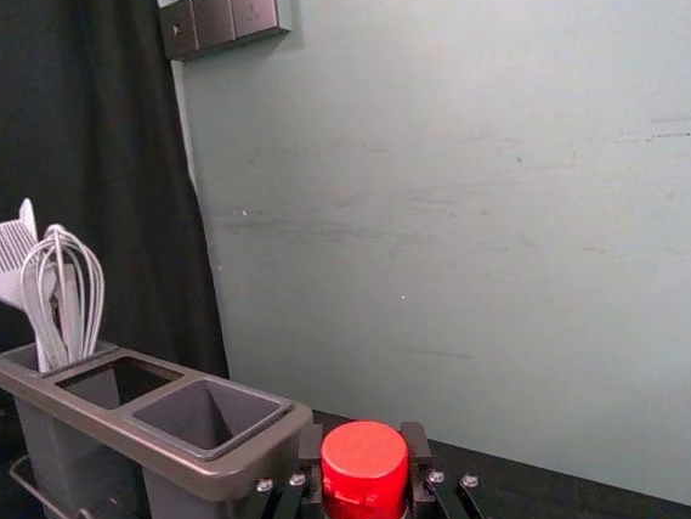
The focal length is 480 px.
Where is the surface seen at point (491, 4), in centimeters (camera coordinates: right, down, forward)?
(18.5, -32.4, 61.3)

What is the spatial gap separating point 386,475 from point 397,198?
2.063ft

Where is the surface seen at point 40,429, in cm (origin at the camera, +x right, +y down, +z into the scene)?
(-19.1, 10.7, 28.9)

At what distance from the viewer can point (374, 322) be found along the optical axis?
2.677 ft

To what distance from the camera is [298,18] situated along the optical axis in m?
0.75

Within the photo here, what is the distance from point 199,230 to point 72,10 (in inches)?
16.73

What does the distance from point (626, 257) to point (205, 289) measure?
728 millimetres

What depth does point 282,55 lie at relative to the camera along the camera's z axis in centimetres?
78.1

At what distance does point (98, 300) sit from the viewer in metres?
0.29

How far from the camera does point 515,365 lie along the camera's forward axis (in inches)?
27.97

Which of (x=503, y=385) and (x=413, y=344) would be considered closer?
(x=503, y=385)

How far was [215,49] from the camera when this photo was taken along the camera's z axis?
2.676 feet

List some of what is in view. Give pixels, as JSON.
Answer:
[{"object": "red cap", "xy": [366, 473]}]

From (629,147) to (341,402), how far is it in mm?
617

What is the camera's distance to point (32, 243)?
0.30 m

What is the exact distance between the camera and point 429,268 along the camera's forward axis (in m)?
0.74

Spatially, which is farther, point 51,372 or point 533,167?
point 533,167
